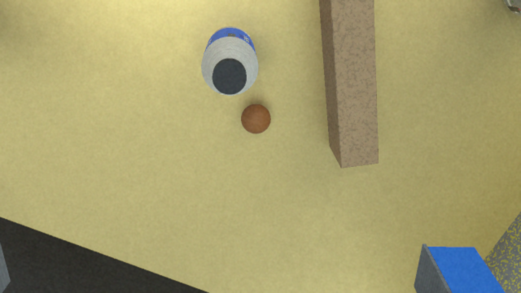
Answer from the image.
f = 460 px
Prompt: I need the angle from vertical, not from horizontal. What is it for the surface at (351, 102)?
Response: 90 deg

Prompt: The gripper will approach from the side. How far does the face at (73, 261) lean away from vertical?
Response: 0 deg

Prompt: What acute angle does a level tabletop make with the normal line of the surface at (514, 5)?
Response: 0 deg

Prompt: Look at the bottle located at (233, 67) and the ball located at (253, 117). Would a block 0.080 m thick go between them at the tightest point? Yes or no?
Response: no

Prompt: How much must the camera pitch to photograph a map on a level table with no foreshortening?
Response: 21 deg

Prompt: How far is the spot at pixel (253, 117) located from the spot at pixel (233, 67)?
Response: 0.138 m

